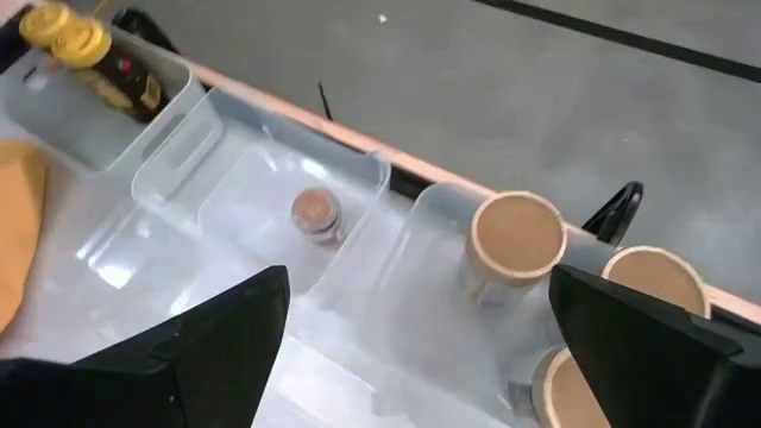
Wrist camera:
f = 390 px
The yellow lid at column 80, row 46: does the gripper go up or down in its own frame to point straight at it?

Up.

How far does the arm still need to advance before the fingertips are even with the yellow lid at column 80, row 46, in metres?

Roughly 0.296 m.

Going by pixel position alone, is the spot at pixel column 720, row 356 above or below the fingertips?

Below.

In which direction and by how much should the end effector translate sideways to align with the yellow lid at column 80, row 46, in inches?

11.8 in to the left.

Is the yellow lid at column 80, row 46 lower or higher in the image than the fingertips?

Higher.

